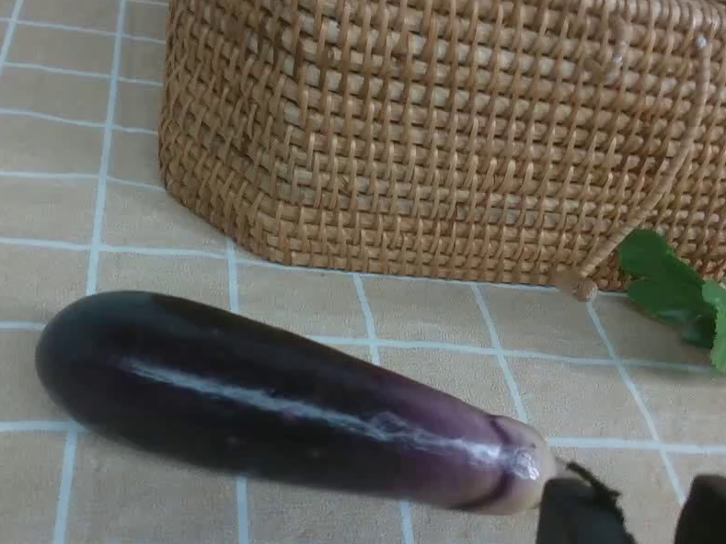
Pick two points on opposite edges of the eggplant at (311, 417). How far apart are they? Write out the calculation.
Real span: about 3.9 cm
Endpoints: (290, 484), (333, 348)
Apparent span = sqrt((333 - 290)^2 + (484 - 348)^2) = 143 px
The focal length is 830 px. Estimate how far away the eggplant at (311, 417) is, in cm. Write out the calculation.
Distance = focal length * real span / apparent span = 830 * 3.9 / 143 = 22.6 cm
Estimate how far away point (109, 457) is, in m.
0.241
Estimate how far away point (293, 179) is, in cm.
27.9
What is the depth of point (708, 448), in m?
0.298
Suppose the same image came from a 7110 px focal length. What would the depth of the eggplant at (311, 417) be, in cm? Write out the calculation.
Distance = focal length * real span / apparent span = 7110 * 3.9 / 143 = 193.9 cm
